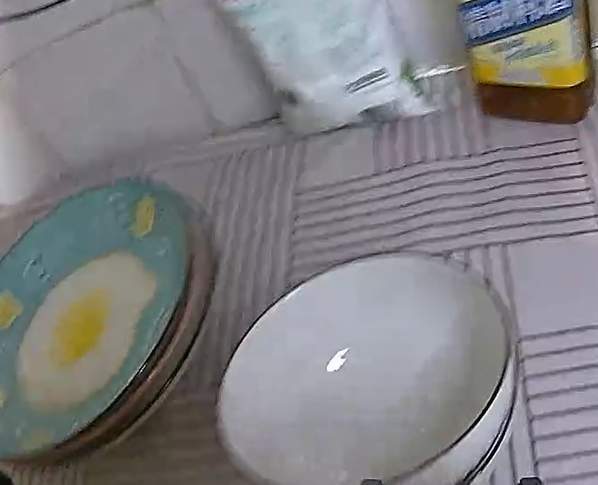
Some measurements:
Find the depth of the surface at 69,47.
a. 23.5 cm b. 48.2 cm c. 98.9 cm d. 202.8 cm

b

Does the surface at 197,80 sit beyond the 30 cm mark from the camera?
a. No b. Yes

b

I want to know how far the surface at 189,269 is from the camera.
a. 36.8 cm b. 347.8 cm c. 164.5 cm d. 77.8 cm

a

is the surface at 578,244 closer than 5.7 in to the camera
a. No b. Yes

a

